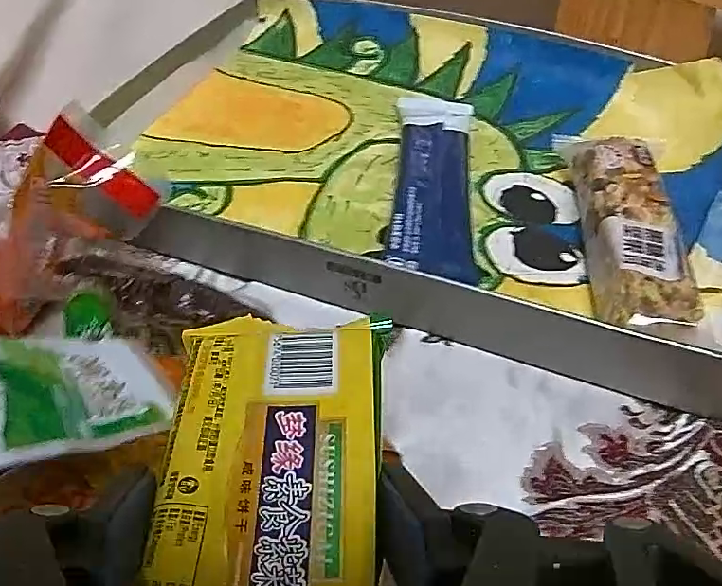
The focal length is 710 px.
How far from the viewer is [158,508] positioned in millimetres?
126

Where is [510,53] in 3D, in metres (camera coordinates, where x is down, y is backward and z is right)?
(-0.157, -0.444, 0.101)

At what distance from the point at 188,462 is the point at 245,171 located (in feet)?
0.867

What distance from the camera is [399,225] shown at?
32.7 cm

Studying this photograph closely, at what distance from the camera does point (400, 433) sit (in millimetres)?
248

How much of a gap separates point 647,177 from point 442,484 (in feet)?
0.608

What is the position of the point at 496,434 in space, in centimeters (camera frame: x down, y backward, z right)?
(5.0, -25.0, 5.0)

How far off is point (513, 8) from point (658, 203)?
25.3 centimetres

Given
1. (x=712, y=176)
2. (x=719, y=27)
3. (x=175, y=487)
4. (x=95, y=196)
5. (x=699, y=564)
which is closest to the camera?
(x=699, y=564)

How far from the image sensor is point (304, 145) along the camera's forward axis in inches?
15.58

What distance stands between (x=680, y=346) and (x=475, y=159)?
17.6 cm

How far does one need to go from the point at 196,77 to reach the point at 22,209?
8.65 inches

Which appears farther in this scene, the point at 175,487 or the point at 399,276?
the point at 399,276

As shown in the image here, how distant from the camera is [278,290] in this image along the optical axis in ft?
1.002

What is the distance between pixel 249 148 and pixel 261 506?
0.299m

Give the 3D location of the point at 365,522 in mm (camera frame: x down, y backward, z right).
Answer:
(41, -123, 1)

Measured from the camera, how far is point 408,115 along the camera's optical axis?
0.399 metres

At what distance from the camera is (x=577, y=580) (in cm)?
8.5

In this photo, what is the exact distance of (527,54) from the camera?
1.444 feet

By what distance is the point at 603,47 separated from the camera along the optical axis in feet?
1.380

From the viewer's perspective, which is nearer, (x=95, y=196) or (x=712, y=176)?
(x=95, y=196)

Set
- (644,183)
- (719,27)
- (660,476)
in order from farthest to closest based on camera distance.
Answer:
(719,27), (644,183), (660,476)

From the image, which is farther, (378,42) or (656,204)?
(378,42)
